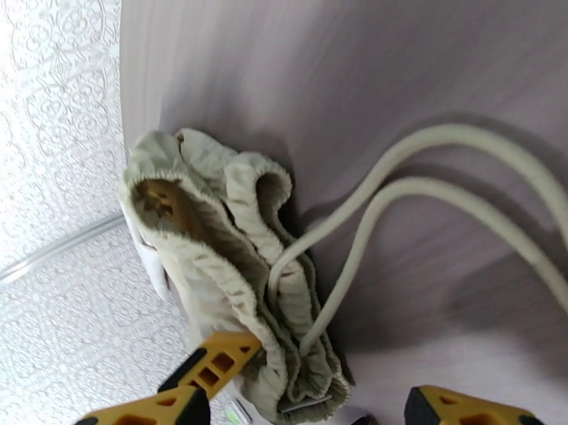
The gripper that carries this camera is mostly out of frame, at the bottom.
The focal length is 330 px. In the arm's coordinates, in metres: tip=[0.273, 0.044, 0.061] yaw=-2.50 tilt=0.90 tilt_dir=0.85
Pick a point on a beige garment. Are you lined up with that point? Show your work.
Beige garment: at (237, 191)
Going straight down, the gripper lands at: (426, 321)
Error right in the picture ≈ -0.081 m
Error up in the picture ≈ 0.030 m
Picture right, in the arm's axes = (cos(yaw), sin(yaw)) = (cos(-2.50), sin(-2.50)) = (-0.801, -0.598)
Picture up, in the arm's axes = (-sin(yaw), cos(yaw)) = (0.598, -0.801)
Move = error right · picture right + error up · picture up = -0.081 · (-0.801, -0.598) + 0.030 · (0.598, -0.801) = (0.083, 0.024) m
New position = tip + move = (0.273, 0.044) + (0.083, 0.024) = (0.356, 0.068) m
Length of the move = √(0.083² + 0.024²) = 0.086 m
Lined up (within 0.02 m)? 0.086 ≥ 0.02, so no
